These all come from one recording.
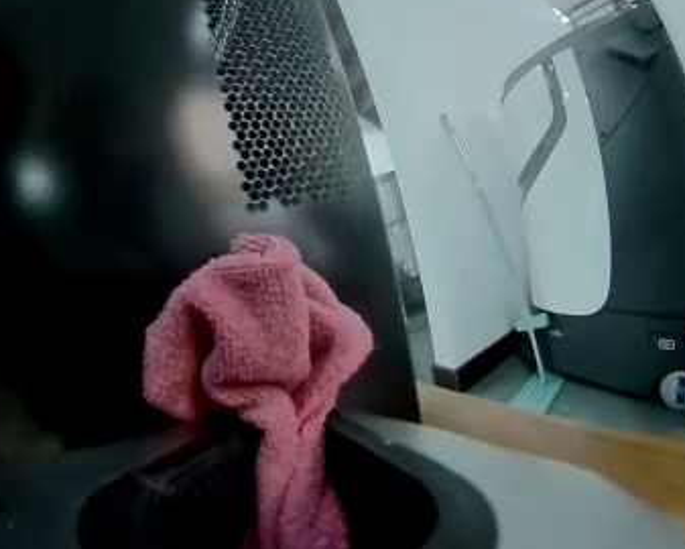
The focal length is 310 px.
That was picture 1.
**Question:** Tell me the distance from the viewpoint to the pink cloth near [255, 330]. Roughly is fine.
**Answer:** About 94 mm.

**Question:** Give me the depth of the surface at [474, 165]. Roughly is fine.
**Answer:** About 1164 mm.

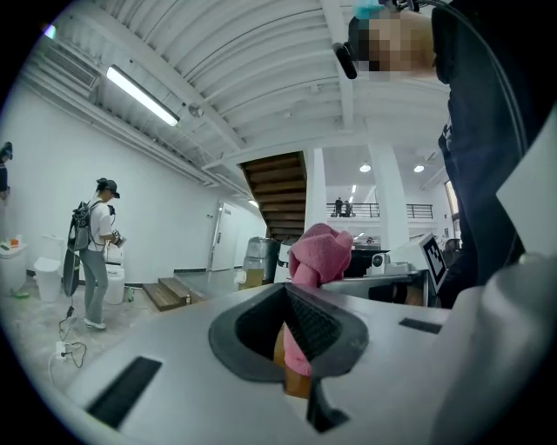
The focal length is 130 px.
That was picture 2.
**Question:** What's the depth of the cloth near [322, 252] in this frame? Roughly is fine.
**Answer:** About 110 mm.

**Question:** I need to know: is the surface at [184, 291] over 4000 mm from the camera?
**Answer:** Nope.

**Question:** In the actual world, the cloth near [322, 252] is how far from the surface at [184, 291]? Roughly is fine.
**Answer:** About 2755 mm.

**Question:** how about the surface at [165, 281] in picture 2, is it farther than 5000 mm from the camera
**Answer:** Nope.

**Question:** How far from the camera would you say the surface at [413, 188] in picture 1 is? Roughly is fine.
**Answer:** About 1076 mm.

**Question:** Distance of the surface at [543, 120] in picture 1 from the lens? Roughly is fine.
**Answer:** About 863 mm.

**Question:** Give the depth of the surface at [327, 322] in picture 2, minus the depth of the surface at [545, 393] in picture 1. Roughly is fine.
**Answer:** -860 mm.

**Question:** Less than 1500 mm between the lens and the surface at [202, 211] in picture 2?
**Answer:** Nope.

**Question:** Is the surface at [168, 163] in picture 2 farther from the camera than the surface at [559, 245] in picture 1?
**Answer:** Yep.

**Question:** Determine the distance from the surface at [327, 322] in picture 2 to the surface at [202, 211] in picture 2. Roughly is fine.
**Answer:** About 3795 mm.

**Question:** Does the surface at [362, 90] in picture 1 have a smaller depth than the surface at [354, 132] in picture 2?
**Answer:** Nope.

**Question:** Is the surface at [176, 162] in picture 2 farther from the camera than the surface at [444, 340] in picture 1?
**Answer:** Yep.

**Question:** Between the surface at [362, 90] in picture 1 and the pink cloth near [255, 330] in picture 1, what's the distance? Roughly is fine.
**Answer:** About 3029 mm.

